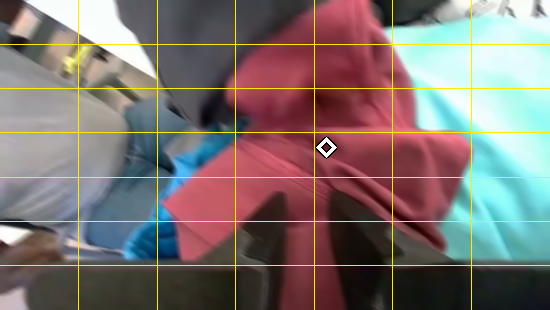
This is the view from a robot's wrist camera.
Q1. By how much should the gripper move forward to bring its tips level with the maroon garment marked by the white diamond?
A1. The gripper's remaining advance to be level with the maroon garment marked by the white diamond is 15 millimeters.

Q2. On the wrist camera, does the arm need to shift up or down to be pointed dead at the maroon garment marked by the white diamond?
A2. For pointing at the maroon garment marked by the white diamond, the required shift in the wrist image is up.

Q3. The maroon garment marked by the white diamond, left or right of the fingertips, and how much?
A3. The TCP must translate sideways to align with the maroon garment marked by the white diamond, by 10 millimeters to the right.

